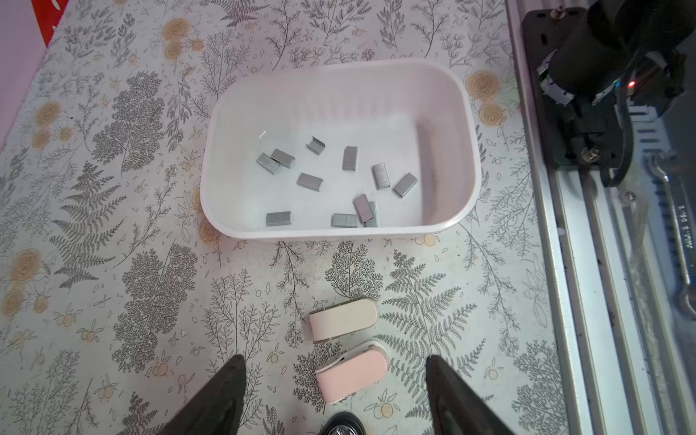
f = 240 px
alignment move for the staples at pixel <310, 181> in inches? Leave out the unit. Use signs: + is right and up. -1.1, +0.3
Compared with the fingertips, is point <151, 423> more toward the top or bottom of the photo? Bottom
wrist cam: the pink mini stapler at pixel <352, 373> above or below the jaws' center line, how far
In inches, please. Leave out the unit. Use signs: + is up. -4.0
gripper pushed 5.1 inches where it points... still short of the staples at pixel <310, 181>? Yes
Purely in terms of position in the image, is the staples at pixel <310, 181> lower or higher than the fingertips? Higher
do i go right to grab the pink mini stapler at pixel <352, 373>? Yes
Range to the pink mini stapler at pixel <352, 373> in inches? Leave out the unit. 7.9
